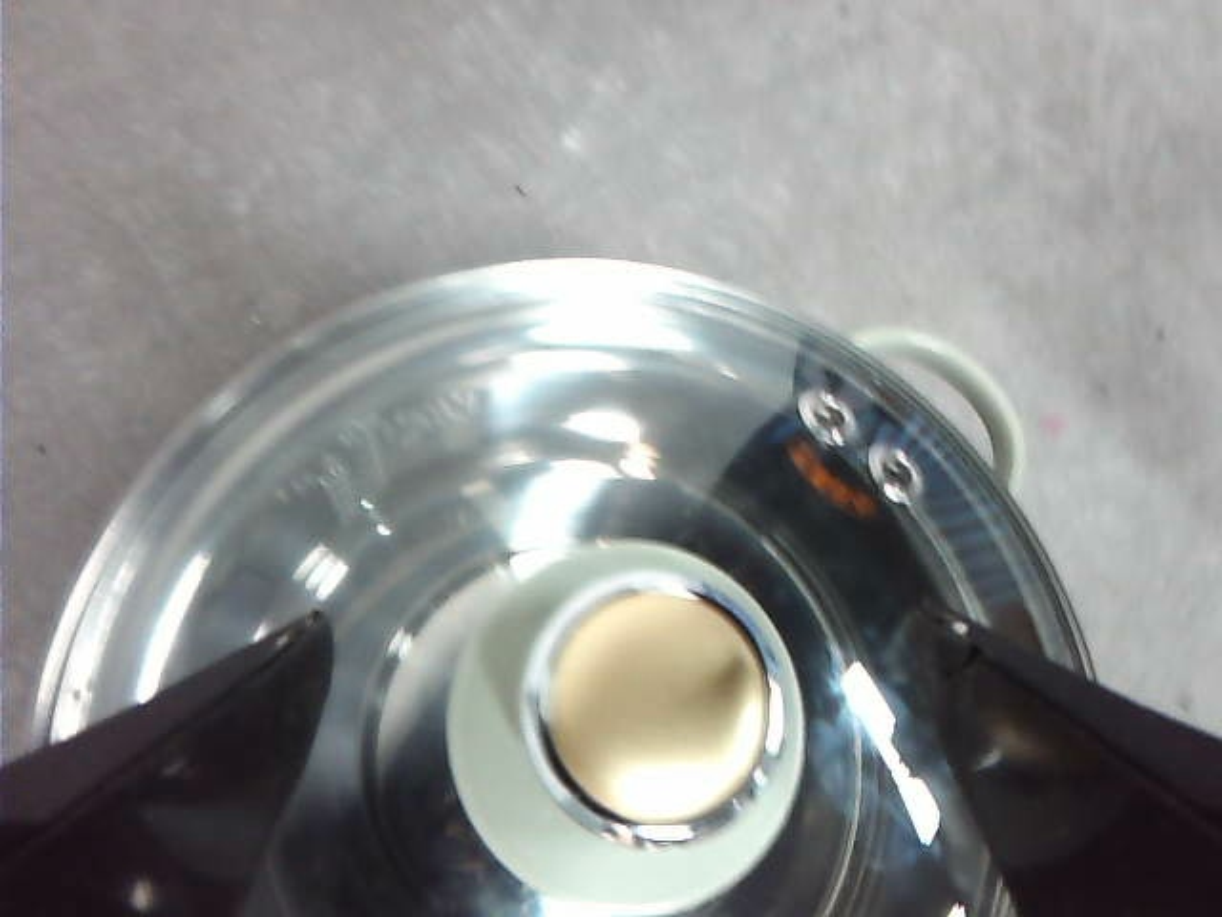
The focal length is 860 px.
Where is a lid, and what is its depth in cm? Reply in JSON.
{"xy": [384, 497], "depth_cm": 25.2}
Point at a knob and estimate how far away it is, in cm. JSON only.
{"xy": [640, 717], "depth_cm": 15.0}
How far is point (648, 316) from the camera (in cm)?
24.1
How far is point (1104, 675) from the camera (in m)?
0.374
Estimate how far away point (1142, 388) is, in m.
0.429
